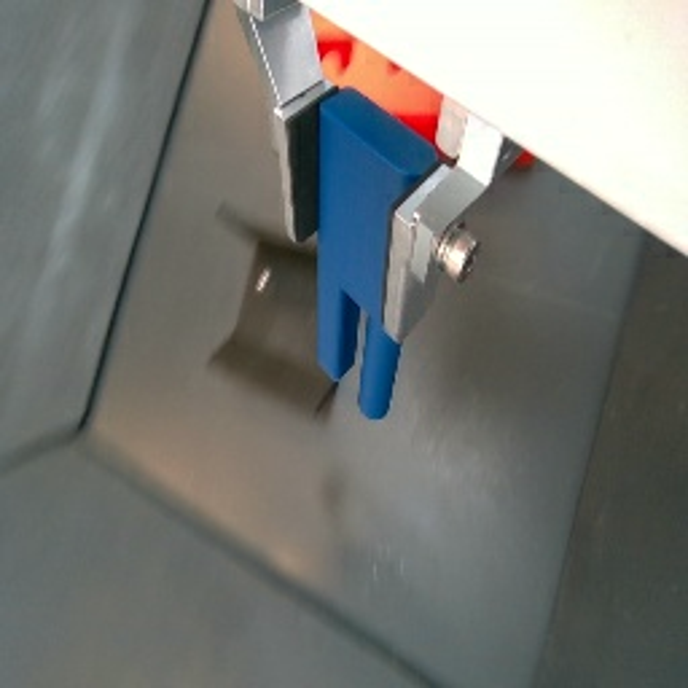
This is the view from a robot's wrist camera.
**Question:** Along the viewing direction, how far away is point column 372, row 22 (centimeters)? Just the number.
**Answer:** 8.7

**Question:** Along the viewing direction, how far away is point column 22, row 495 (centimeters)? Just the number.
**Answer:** 44.0

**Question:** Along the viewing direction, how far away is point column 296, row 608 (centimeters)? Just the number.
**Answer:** 35.8

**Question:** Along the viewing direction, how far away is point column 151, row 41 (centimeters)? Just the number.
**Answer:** 48.8

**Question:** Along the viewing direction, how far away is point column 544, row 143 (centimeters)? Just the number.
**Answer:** 7.0

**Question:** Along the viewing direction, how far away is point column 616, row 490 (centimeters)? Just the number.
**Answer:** 27.9

